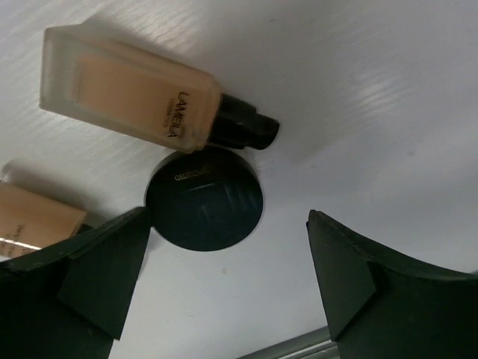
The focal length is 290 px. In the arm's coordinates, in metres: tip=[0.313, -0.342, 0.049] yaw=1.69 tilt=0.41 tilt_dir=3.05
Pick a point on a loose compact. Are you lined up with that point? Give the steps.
Loose compact: at (203, 208)
Spot straight below the gripper: (226, 210)
Offset right in the picture ≈ -0.012 m
Offset up in the picture ≈ 0.002 m
Picture right, in the arm's axes = (cos(yaw), sin(yaw)) = (cos(1.69), sin(1.69)) = (-0.119, 0.993)
Picture up, in the arm's axes = (-sin(yaw), cos(yaw)) = (-0.993, -0.119)
Move = offset right * picture right + offset up * picture up = -0.012 * (-0.119, 0.993) + 0.002 * (-0.993, -0.119) = (-0.001, -0.012) m
Target = tip + move = (0.313, -0.342) + (-0.001, -0.012) = (0.312, -0.354) m
Distance to move = sqrt((-0.001)^2 + (-0.012)^2) = 0.012 m
Lined up (within 0.02 m)? 0.012 < 0.02, so yes
